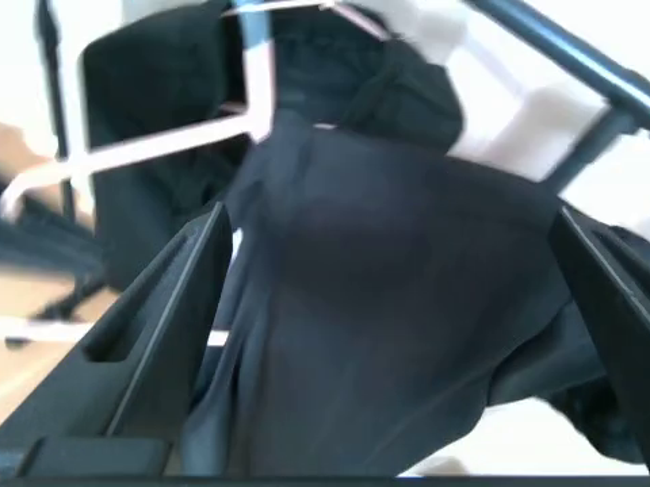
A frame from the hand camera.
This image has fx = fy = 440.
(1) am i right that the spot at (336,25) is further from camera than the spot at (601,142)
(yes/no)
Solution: yes
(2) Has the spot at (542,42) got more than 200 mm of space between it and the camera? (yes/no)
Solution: yes
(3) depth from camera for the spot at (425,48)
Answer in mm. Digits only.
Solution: 540
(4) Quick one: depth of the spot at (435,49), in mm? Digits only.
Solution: 534
